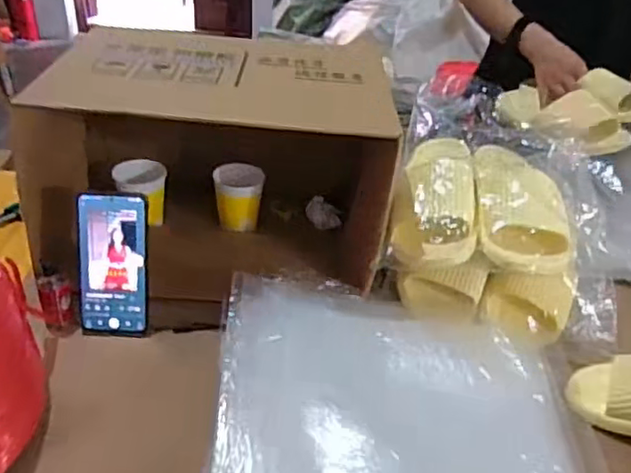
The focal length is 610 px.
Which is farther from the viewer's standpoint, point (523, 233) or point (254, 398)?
point (523, 233)

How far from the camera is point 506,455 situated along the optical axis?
0.555 metres

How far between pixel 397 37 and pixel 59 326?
2.390m

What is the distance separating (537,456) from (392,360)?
0.162 m

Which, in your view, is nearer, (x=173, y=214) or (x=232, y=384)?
(x=232, y=384)

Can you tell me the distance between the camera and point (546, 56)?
108.1cm

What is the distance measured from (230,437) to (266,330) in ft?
0.411

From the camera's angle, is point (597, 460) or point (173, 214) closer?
point (597, 460)

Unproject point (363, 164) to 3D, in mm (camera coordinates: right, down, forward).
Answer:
(68, -103, 869)

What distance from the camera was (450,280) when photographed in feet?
2.411

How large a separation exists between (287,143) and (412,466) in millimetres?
491

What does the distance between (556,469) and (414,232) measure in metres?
0.285

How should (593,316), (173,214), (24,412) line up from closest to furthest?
(24,412) < (593,316) < (173,214)

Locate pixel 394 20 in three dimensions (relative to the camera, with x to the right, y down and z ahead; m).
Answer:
(0.356, -0.977, 2.759)

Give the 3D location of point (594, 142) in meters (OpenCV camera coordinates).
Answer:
(0.449, -0.151, 0.990)

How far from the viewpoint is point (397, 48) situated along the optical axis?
271.4cm

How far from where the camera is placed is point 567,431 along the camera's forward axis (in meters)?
0.582

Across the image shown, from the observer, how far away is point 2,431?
1.709 feet

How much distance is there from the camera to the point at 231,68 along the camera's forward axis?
0.736 meters

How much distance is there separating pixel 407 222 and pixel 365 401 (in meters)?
0.225

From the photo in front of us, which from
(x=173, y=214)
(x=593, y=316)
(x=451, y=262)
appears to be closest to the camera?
(x=451, y=262)

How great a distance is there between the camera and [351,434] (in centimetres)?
56.2

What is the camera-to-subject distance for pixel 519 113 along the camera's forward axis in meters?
1.101
